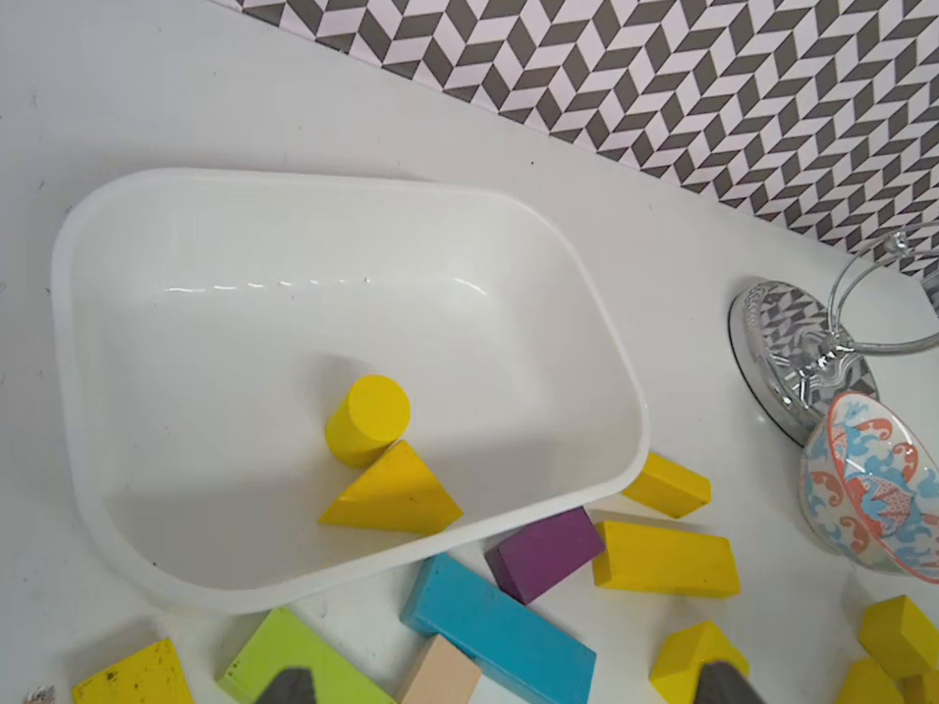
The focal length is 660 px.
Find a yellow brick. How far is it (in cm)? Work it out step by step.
Location: (675, 662)
Edge pixels: (661, 694), (728, 640)
Span in pixels = √((728 − 661)² + (694 − 640)²) = 86 px
True span ≈ 4.3 cm
Depth = focal length × true span / span in pixels = 660 × 4.3 / 86 = 33.0 cm
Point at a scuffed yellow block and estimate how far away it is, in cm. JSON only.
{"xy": [668, 486], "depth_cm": 38.2}
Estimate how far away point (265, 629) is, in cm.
24.9
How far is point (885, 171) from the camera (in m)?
0.660
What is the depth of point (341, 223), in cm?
32.6
